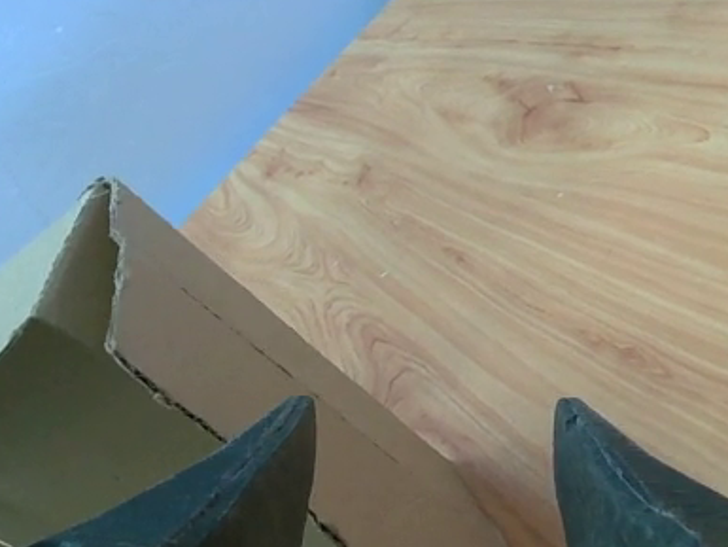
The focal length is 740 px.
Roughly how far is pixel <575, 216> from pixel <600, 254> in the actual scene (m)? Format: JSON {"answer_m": 0.037}
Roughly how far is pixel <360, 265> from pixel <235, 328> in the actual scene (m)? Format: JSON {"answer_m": 0.265}
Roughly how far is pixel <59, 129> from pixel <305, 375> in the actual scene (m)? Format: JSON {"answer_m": 0.671}
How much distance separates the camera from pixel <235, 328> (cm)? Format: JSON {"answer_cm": 23.2}
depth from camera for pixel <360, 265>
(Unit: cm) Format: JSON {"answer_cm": 49.3}
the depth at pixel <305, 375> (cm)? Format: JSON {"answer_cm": 24.9}
